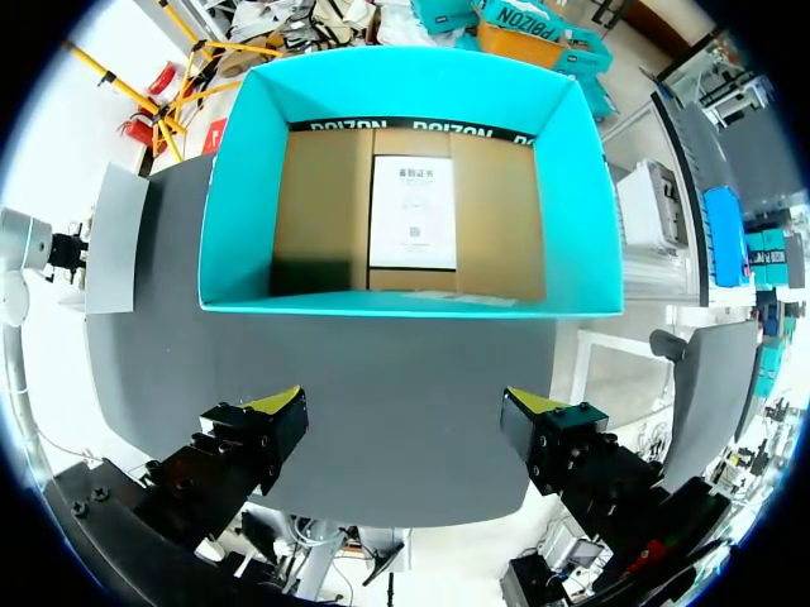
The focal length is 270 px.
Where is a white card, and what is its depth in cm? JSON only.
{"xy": [411, 192], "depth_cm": 34.7}
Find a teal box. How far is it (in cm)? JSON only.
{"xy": [308, 91], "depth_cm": 25.0}
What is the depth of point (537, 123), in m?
0.287
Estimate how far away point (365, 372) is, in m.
0.352
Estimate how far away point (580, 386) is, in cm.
56.0
